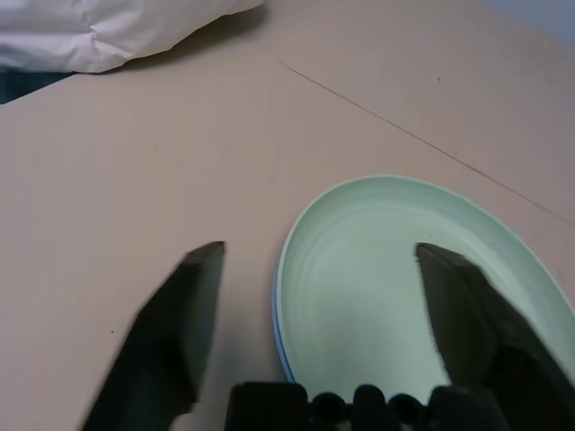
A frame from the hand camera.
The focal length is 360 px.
1. Note to self: check how much farther the point at 518,124 is from the camera than the point at 196,218. Measure in cm. A rough figure will do. Leave out the unit.
19
2. Note to self: check how much farther the point at 86,211 is from the camera than the point at 244,350. Measure in cm. A rough figure will do. Leave out the unit.
3
3. Note to self: check how much farther the point at 528,140 is from the camera than the point at 259,107. Measure in cm. A rough figure will do. Leave out the unit.
8
4. How far into the scene is the point at 525,308, counting from the camera, in cm? A rough figure will do. Leave out the unit.
23
5. Estimate the real-world distance between the point at 196,218 and the point at 86,211. Measure in cm. A rough figure will do. Leave out the unit.
7
6. How far are the point at 259,107 and the point at 528,140 from each other, in cm? A rough figure will do. Leave out the unit.
32
